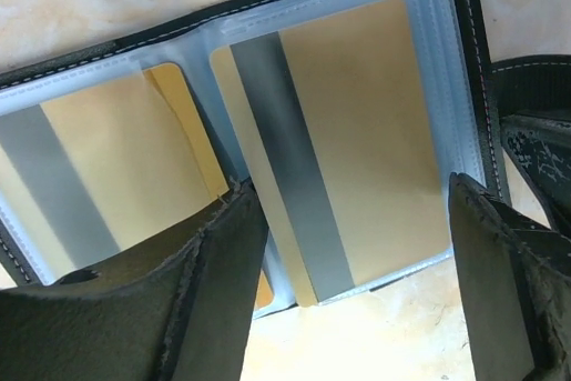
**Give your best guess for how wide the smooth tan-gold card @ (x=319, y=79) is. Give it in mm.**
54 millimetres

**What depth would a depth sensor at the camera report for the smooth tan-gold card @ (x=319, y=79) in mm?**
133 millimetres

